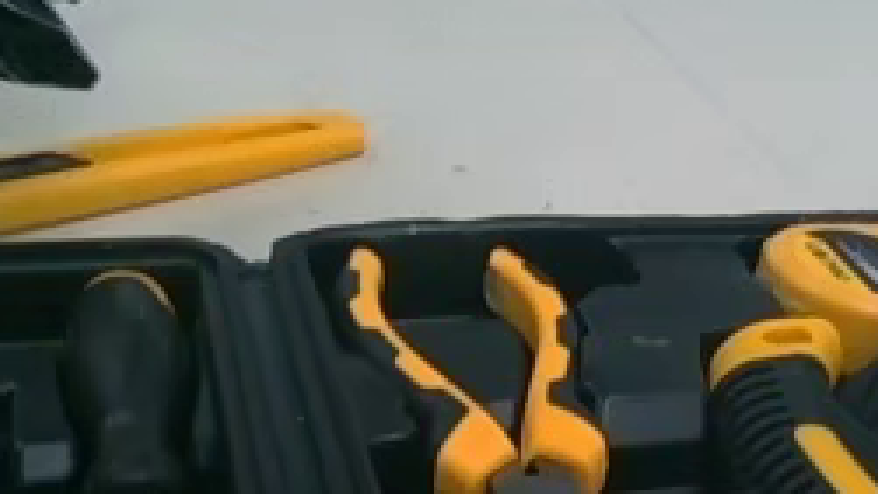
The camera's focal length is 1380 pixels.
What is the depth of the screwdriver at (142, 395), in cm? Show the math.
True size ≈ 2.3 cm
Edges: (68, 405), (189, 389)
Size in the image = √((189 - 68)² + (405 - 389)²) = 122 px
Distance = focal length · true size / size in the image = 1380 · 2.3 / 122 = 26.0 cm
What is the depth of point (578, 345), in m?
0.308
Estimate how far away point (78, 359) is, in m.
0.281
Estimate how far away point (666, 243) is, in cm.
35.9
